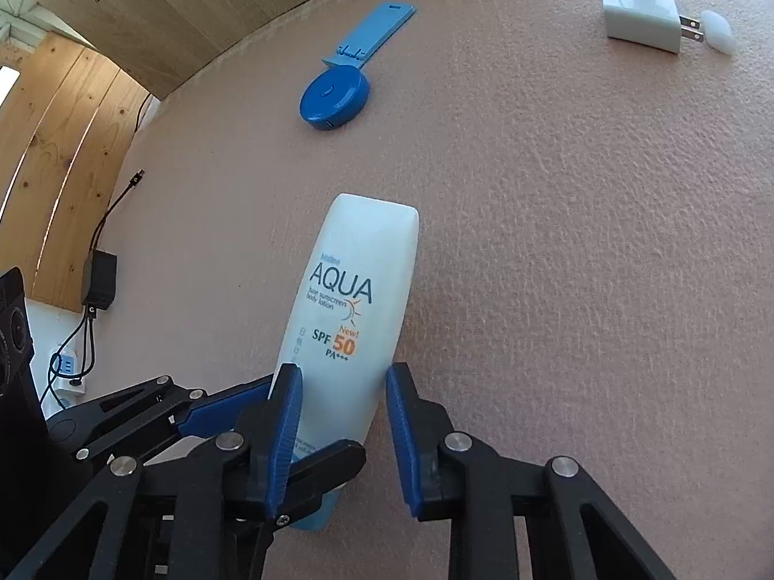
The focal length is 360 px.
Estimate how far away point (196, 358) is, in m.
0.24
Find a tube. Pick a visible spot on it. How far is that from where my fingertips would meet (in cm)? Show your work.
Where the fingertips would meet: at (345, 380), depth ≈ 12.9 cm
Tube: at (358, 286), depth ≈ 12.1 cm
Forward = object depth - fingertip depth = 12.1 - 12.9 = -0.8 cm
Right of the fingertips ≈ 0.4 cm
Down from the fingertips ≈ -3.5 cm
Straight-line distance = √(forward² + right² + down²) = √((-0.8)² + 0.4² + (-3.5)²) = 3.6 cm
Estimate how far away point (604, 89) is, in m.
0.12
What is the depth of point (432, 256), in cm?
15.9
